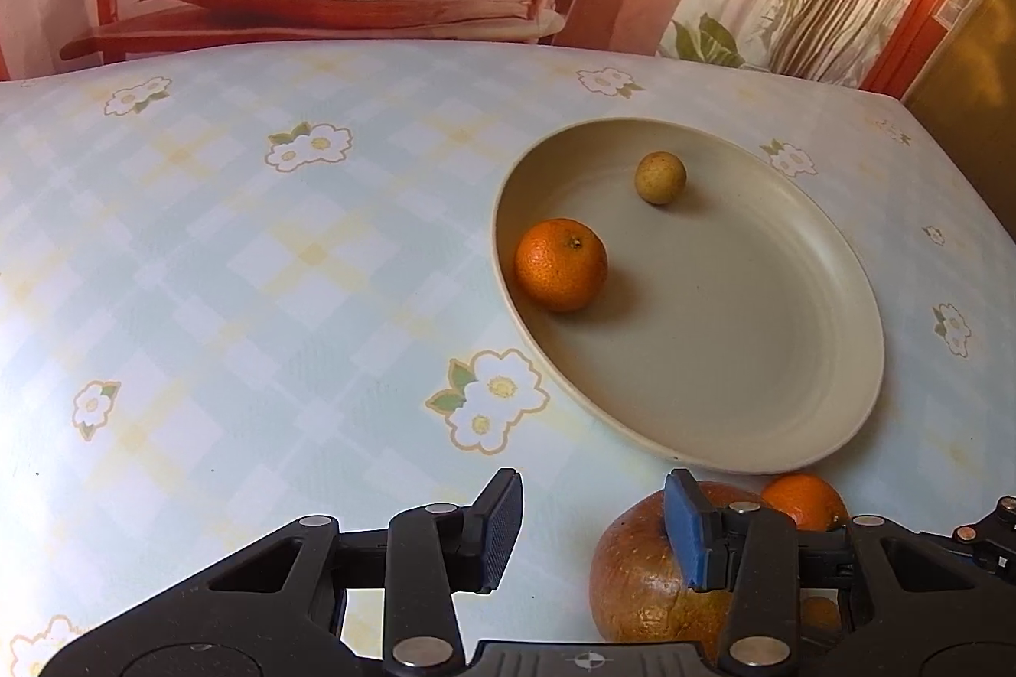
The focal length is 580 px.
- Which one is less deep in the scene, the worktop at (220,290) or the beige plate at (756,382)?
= worktop
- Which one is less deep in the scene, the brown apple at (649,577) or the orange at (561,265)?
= brown apple
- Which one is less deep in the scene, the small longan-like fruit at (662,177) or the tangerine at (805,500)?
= tangerine
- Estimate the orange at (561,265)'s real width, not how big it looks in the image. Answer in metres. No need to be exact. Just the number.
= 0.04
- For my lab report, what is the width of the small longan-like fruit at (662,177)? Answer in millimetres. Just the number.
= 26
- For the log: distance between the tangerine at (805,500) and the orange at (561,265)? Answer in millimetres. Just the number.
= 128
